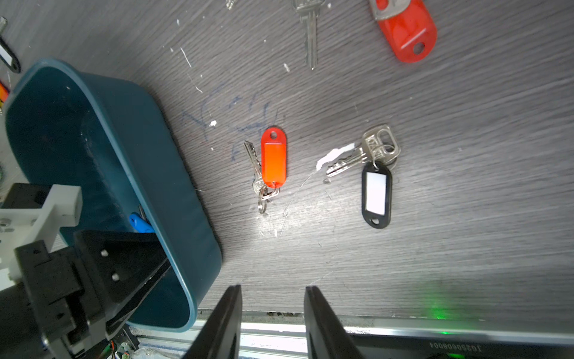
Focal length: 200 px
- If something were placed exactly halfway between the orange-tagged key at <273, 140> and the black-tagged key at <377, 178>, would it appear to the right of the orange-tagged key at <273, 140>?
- yes
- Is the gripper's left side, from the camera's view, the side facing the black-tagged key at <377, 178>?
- no
